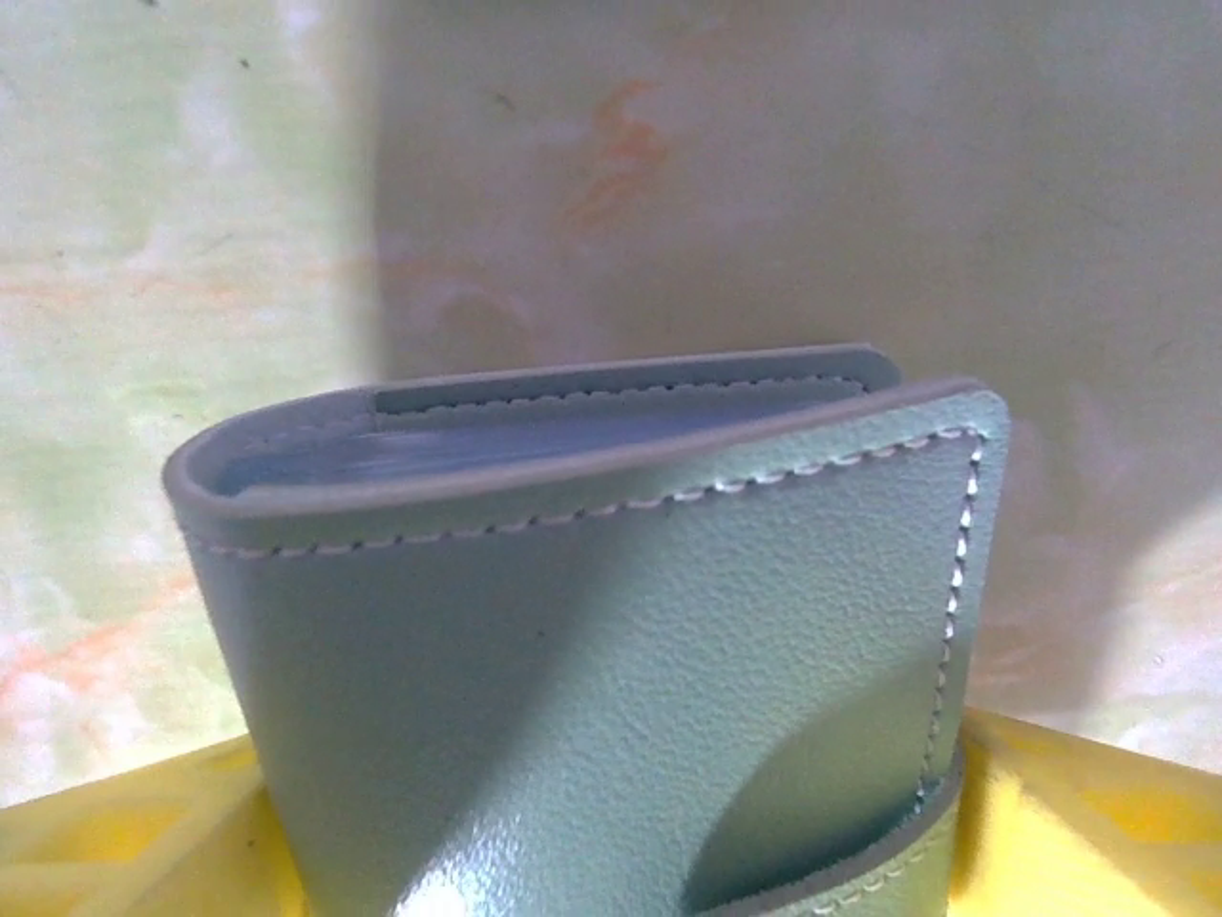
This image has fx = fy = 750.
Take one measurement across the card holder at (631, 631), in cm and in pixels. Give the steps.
True size ≈ 6.3 cm
Edge pixels: (216, 631), (976, 631)
Size in pixels = 976 - 216 = 760 px
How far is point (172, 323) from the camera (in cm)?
8.3
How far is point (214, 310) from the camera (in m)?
0.082
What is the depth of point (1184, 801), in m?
0.069
